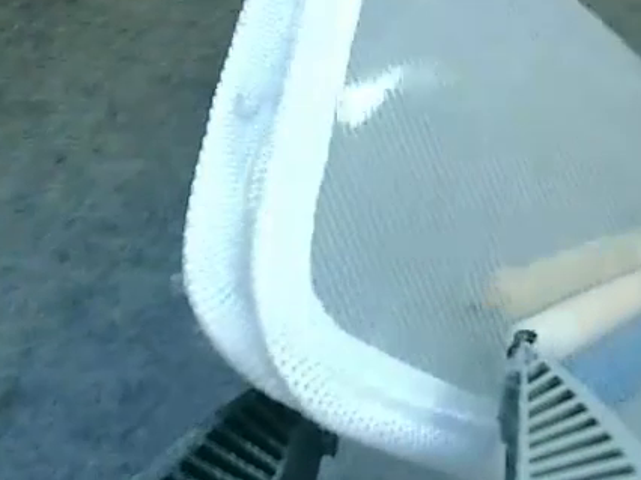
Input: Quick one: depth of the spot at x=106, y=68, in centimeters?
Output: 37.6 cm or so.
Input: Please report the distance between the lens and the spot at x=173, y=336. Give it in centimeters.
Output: 27.7 cm or so.
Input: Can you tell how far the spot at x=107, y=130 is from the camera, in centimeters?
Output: Roughly 34.9 cm from the viewpoint.
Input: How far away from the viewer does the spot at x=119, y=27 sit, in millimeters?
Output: Maybe 393 mm.
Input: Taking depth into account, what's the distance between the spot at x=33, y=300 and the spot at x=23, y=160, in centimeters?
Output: I get 8.4 cm.
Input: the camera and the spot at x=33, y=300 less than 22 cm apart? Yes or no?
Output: no
